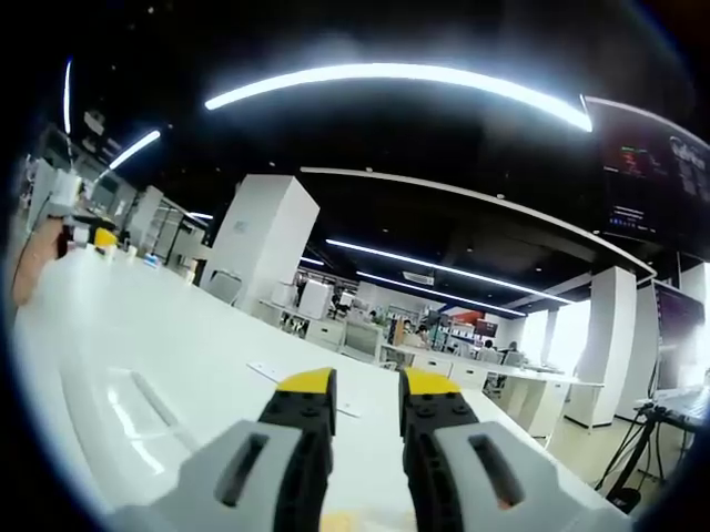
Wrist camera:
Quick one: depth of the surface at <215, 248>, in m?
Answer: roughly 3.050 m
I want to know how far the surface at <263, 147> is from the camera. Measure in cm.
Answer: roughly 289.3 cm
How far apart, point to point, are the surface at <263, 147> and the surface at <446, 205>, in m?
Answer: roughly 2.824 m
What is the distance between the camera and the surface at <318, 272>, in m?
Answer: roughly 4.945 m
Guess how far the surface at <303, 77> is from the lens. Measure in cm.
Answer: roughly 136.1 cm
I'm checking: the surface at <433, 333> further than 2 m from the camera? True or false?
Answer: true
